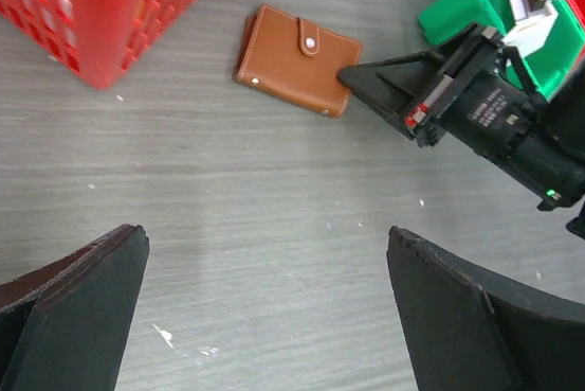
In which direction and by how much should the end effector translate sideways to align with the leather at (x=291, y=58)?
Right 2.0 centimeters

How far does the TCP still need to travel forward to reach the level of the leather at (x=291, y=58)?
Approx. 23.7 centimeters

